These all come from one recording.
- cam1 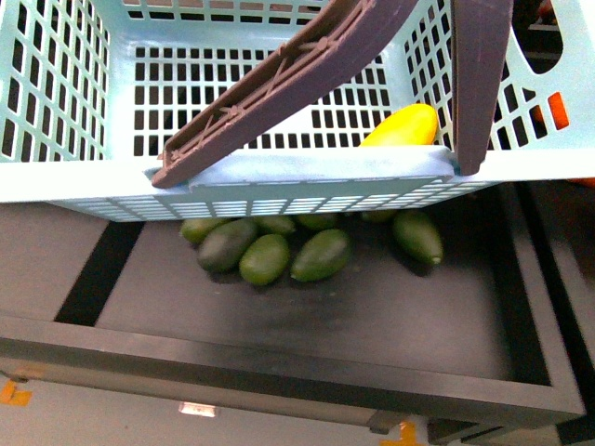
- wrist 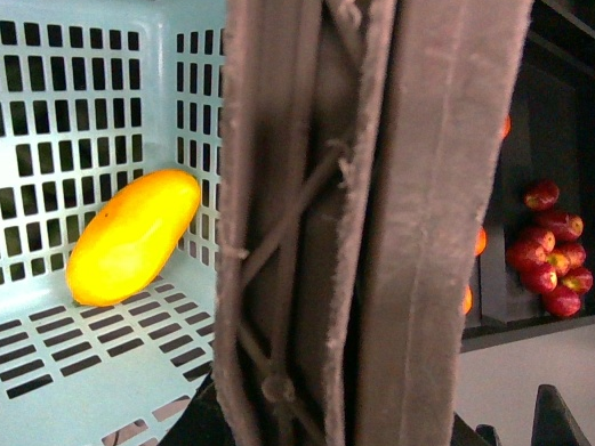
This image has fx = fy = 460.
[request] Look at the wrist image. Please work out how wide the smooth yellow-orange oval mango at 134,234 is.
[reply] 0.056 m
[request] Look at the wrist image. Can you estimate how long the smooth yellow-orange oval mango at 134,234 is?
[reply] 0.108 m
